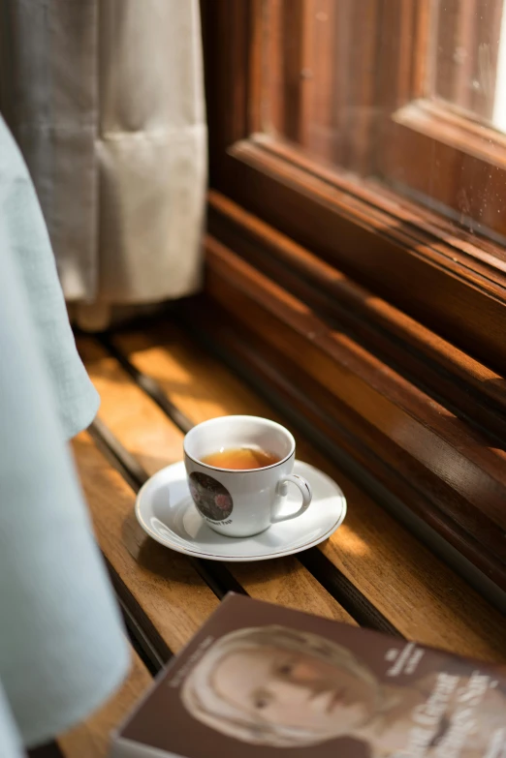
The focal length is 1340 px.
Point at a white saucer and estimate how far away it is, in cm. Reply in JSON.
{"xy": [207, 544], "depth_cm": 90.9}
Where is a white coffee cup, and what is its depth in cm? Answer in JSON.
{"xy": [242, 486], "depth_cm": 88.4}
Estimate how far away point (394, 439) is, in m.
0.960
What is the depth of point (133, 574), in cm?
90.8
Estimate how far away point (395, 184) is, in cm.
109.6
